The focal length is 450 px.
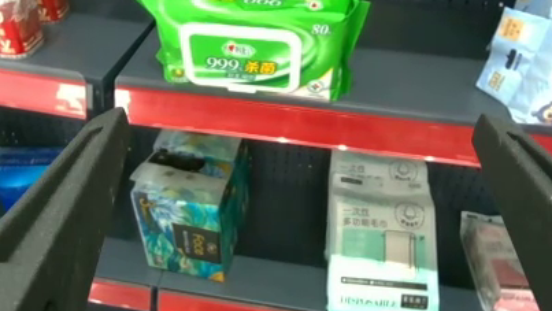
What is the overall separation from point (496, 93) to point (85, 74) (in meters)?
0.439

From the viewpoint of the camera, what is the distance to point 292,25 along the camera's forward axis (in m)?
0.402

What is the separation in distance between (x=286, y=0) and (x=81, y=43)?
255 mm

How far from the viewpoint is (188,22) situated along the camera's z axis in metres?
0.410

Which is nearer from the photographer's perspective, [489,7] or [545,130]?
[545,130]

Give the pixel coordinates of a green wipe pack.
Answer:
(249, 30)

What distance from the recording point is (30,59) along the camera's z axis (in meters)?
0.477

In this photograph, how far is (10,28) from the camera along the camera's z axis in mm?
456

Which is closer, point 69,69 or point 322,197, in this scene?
point 69,69

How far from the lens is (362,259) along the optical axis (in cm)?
71.3

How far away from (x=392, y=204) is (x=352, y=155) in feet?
0.393

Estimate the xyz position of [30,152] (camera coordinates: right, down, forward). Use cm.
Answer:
(-39.9, -0.5, 72.6)

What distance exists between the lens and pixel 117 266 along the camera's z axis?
0.730 metres

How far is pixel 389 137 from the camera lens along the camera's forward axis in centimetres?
46.0

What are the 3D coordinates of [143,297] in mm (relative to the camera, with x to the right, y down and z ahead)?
(-208, 223, 708)

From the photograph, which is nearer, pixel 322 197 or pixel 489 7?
pixel 489 7

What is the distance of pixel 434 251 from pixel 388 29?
358 millimetres

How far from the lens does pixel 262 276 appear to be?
746 millimetres
